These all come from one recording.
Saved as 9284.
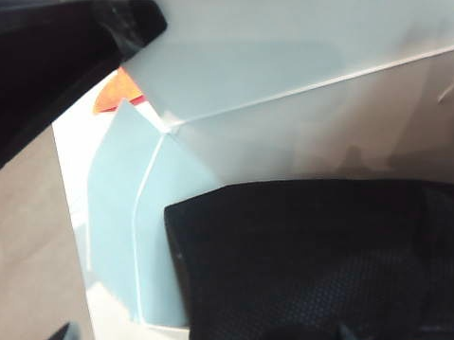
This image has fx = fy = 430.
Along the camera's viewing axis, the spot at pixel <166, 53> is 0.143 m out.
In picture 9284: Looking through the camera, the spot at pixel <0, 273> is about 1.683 m away.
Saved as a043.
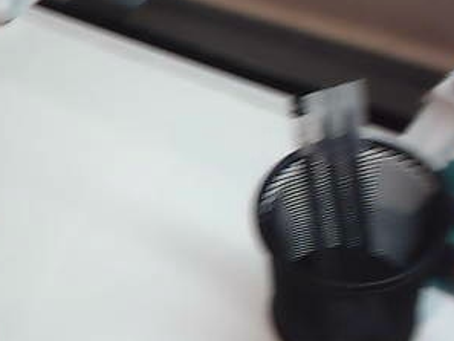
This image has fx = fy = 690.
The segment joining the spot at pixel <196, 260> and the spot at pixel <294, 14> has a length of 0.249 m.
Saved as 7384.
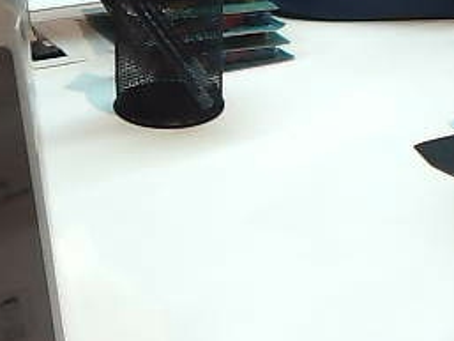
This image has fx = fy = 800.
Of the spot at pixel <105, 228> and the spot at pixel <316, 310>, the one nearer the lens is the spot at pixel <316, 310>.
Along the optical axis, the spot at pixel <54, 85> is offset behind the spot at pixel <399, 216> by 0.169 m.
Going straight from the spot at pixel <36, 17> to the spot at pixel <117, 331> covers 0.499 m.
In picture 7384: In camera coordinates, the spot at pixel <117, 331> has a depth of 0.386 m.
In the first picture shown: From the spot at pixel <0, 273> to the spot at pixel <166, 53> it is 1.805 m.
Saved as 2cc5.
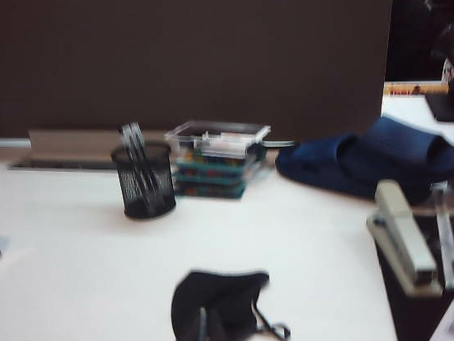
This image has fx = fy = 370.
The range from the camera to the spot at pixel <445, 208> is 0.540 m.
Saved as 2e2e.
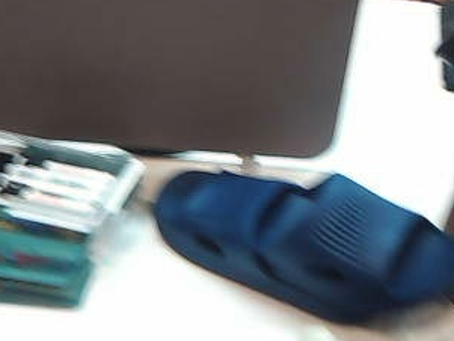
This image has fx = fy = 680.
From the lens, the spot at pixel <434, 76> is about 1.014 m away.
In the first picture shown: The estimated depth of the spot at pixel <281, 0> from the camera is 0.123 m.
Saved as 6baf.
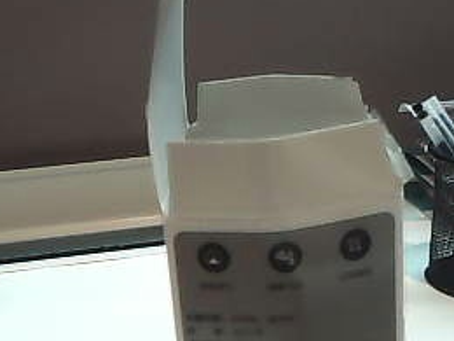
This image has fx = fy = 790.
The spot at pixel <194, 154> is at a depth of 0.238 m.
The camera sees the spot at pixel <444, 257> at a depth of 0.582 m.
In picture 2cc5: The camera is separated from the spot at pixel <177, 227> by 0.557 m.
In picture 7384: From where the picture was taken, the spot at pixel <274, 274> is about 0.424 m away.
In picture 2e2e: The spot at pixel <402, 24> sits 1.137 m from the camera.
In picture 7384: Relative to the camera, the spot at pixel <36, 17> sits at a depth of 0.806 m.
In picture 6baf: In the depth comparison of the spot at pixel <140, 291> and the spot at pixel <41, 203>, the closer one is the spot at pixel <140, 291>.
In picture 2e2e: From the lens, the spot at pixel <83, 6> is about 0.700 m away.
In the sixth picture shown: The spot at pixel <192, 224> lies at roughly 0.242 m from the camera.
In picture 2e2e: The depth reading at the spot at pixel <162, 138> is 0.799 m.
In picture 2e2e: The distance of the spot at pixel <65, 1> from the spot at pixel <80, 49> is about 0.055 m.
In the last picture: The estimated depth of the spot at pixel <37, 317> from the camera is 0.556 m.
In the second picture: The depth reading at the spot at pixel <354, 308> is 0.344 m.
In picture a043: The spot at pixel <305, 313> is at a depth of 0.371 m.
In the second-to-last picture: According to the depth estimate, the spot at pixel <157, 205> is 0.737 m from the camera.
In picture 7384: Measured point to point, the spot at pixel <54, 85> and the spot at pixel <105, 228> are 0.220 m apart.
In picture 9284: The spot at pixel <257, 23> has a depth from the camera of 0.130 m.
